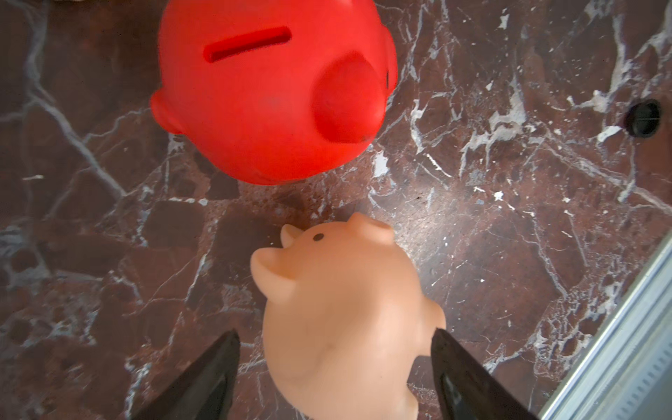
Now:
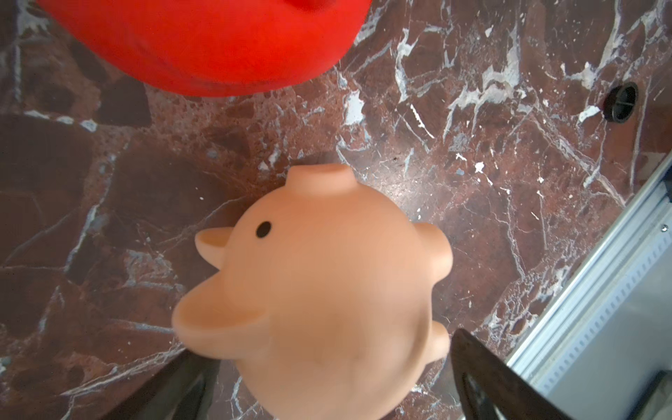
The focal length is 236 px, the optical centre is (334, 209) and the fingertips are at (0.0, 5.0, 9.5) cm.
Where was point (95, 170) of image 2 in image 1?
[205, 231]
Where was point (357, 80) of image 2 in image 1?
[381, 143]
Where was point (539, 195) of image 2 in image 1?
[568, 214]
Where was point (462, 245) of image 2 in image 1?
[492, 267]
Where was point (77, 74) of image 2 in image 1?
[197, 171]
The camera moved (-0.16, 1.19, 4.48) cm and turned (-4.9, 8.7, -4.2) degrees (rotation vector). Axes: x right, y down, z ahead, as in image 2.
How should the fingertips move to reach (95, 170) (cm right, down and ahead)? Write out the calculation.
In image 1: (205, 231)
Lens distortion: small
Corrected for the turn = (205, 231) rotated by (4.9, -8.7, 4.2) degrees = (154, 200)
Shift in x = 154 - 95 = 59 px
Pixels from centre = 154 - 334 = -180 px
Depth = (focal length · move right - pixels from centre · move ahead) / shift = (236 · (-0.16) - (-180) · 4.48) / 59 = (-37.76 - (-806.4)) / 59 = 768.64 / 59 = 13.0 cm
Right of the camera ≈ -13.2 cm
Down from the camera ≈ -2.0 cm
From the fingertips = (right, down, depth) - fingertips = (-13.2, -2.0, 13.0) - (0.0, 5.0, 9.5) = (-13.2, -7.0, 3.5) cm
Between the fingers? no
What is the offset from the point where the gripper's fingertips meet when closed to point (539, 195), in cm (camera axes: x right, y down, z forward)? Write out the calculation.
In image 1: (568, 214)
Lens distortion: small
Corrected for the turn = (568, 214) rotated by (4.9, -8.7, 4.2) degrees = (506, 208)
Shift in x = 506 - 539 = -33 px
Pixels from centre = 506 - 334 = 172 px
Depth = (focal length · move right - pixels from centre · move ahead) / shift = (236 · (-0.16) - 172 · 4.48) / (-33) = (-37.76 - 770.56) / (-33) = -808.32 / (-33) = 24.5 cm
Right of the camera ≈ 21.5 cm
Down from the camera ≈ -1.4 cm
From the fingertips = (right, down, depth) - fingertips = (21.5, -1.4, 24.5) - (0.0, 5.0, 9.5) = (21.5, -6.4, 15.0) cm
Between the fingers? no
